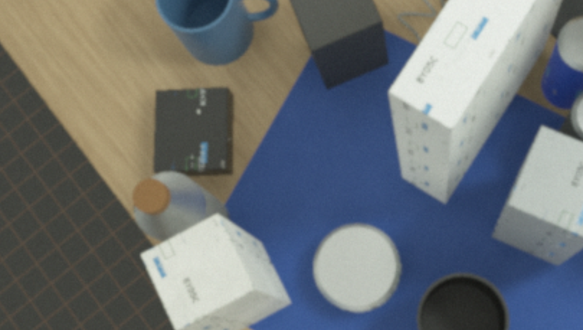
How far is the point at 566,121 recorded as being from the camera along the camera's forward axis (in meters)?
0.798

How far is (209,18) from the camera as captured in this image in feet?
3.211

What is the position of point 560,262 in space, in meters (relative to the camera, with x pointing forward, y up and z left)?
(0.845, -0.094, -0.260)

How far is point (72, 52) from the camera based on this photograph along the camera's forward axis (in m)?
0.999

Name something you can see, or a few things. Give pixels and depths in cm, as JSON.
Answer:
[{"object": "mug", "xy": [202, 2], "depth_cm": 97.9}, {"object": "box", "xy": [559, 198], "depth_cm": 68.9}]

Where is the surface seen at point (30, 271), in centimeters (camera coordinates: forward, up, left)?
(177.2, -20.9, 51.0)

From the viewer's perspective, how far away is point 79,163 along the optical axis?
180.4 centimetres

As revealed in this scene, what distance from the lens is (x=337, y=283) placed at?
34.00 inches

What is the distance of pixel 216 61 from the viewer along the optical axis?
0.955 meters

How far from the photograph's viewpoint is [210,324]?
775 millimetres

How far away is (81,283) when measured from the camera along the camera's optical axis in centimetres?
175.2
